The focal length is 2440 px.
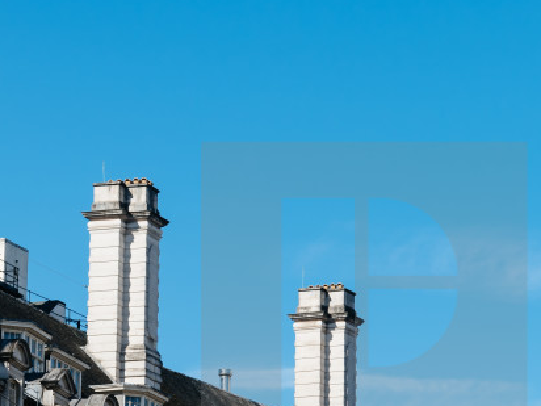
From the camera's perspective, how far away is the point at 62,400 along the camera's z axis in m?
70.1

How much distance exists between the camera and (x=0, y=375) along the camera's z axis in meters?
66.3

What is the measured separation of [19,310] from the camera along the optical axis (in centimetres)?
7899

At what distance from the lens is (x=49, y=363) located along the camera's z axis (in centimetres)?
7369

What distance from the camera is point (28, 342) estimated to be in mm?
71357
